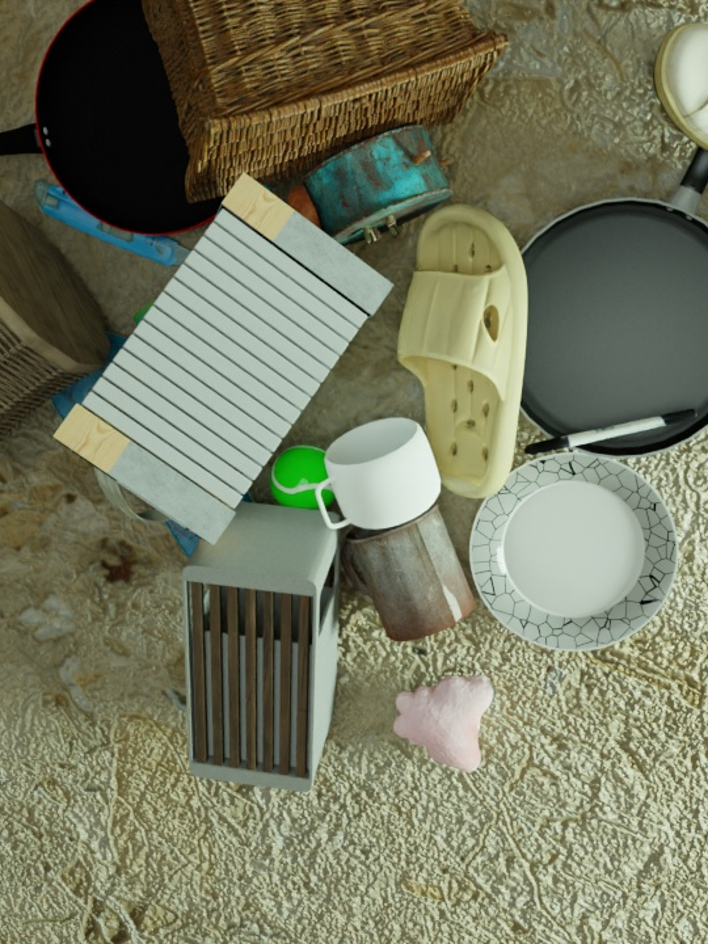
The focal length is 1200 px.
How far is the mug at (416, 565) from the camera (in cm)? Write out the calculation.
Opposite edges: (356, 527), (402, 641)
True size across the view ~ 11.4 cm
Apparent size = sqrt((402 - 356)**2 + (641 - 527)**2) = 123 px
Distance = focal length * true size / apparent size = 1200 * 11.4 / 123 = 111.2 cm
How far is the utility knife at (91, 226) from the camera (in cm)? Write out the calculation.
Opposite edges: (34, 192), (183, 261)
True size across the view ~ 15.1 cm
Apparent size = sqrt((183 - 34)**2 + (261 - 192)**2) = 164 px
Distance = focal length * true size / apparent size = 1200 * 15.1 / 164 = 110.5 cm
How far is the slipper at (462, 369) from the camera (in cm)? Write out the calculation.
Opposite edges: (473, 206), (453, 494)
True size across the view ~ 25.0 cm
Apparent size = sqrt((473 - 453)**2 + (494 - 206)**2) = 289 px
Distance = focal length * true size / apparent size = 1200 * 25.0 / 289 = 103.8 cm
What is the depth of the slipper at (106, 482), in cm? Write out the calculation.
Opposite edges: (108, 334), (189, 556)
True size across the view ~ 22.2 cm
Apparent size = sqrt((189 - 108)**2 + (556 - 334)**2) = 236 px
Distance = focal length * true size / apparent size = 1200 * 22.2 / 236 = 112.9 cm
